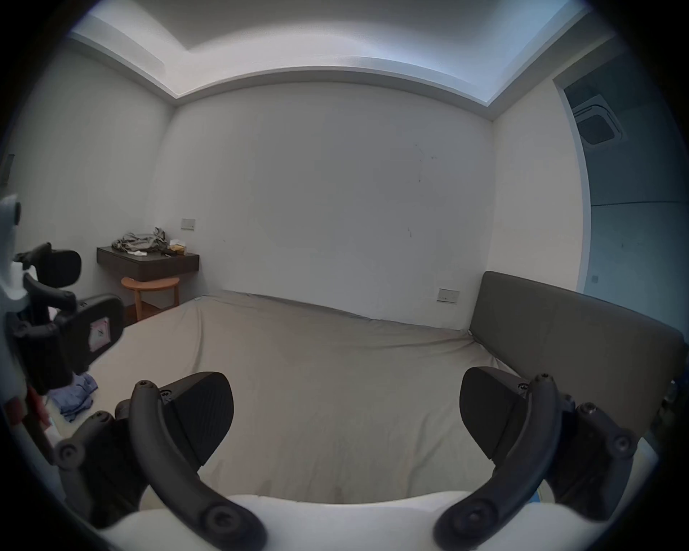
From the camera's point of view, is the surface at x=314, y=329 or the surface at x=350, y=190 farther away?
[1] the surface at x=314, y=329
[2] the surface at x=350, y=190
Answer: 2
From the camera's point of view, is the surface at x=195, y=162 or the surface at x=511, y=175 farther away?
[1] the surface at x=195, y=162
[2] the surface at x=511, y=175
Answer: 1
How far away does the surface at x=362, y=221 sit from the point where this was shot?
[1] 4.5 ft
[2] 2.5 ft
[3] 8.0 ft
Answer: 1
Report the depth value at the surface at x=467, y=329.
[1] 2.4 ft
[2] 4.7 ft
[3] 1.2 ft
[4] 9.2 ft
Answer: 2
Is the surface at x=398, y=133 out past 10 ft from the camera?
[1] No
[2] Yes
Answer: 1
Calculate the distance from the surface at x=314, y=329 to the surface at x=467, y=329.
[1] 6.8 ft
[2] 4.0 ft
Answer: 2
